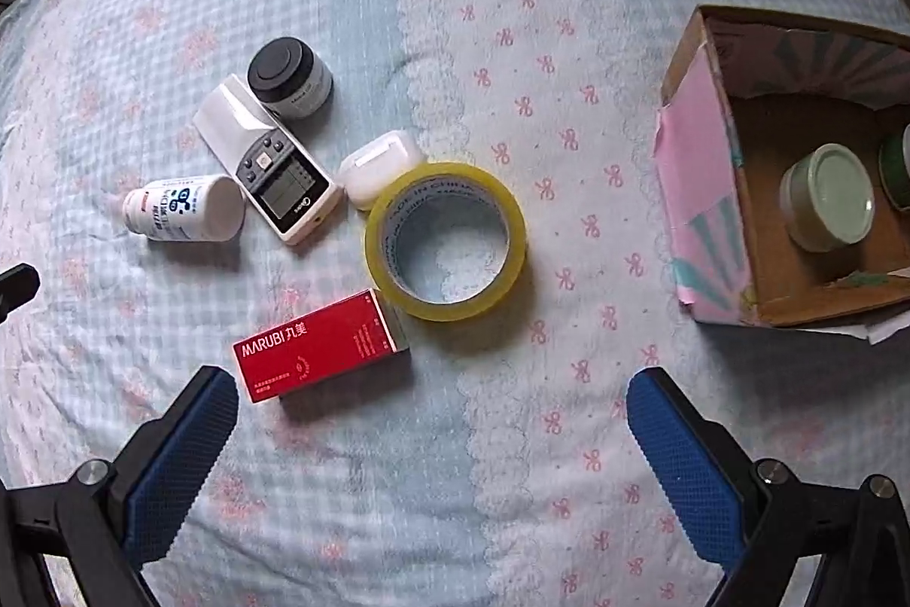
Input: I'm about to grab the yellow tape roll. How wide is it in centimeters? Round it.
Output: 9 centimeters wide.
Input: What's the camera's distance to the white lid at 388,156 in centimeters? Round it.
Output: I'd estimate 30 centimeters.
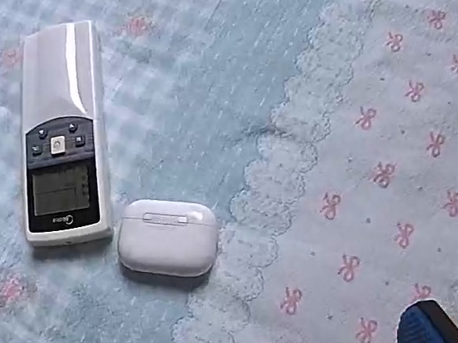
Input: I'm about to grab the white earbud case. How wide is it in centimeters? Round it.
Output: 6 centimeters wide.
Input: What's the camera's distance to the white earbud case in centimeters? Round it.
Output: I'd estimate 28 centimeters.
